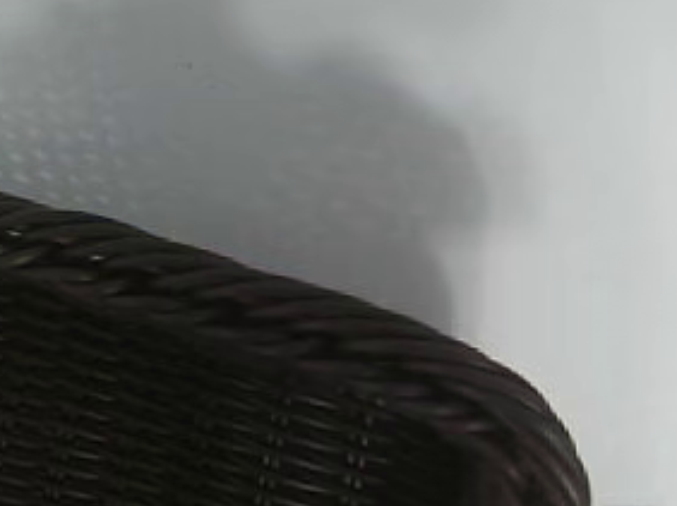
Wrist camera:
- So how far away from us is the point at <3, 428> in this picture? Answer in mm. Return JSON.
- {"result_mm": 346}
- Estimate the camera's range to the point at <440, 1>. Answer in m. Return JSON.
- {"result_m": 0.329}
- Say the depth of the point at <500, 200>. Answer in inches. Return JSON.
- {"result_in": 12.6}
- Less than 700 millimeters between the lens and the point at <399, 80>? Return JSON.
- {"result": true}
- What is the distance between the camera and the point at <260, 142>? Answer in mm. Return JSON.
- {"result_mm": 337}
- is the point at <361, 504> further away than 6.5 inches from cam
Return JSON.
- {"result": true}
